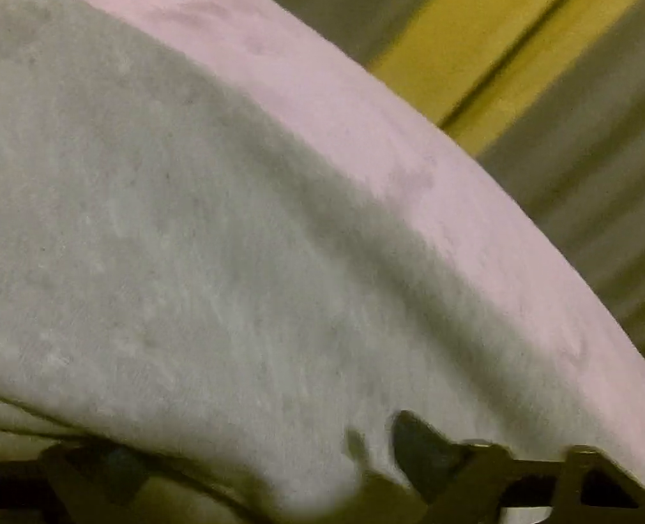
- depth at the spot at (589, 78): 94.2 centimetres
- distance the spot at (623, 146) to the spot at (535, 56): 31.6 centimetres
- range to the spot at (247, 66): 33.7 centimetres
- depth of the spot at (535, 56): 95.3 centimetres
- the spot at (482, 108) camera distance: 104.5 centimetres
